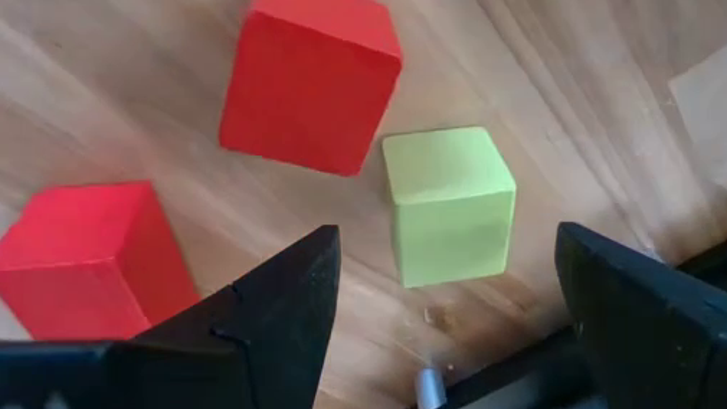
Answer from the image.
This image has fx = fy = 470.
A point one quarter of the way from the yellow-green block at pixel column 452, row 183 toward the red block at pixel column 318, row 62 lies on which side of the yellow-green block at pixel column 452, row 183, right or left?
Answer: Left.
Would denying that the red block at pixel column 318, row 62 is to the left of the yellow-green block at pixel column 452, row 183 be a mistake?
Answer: Yes.
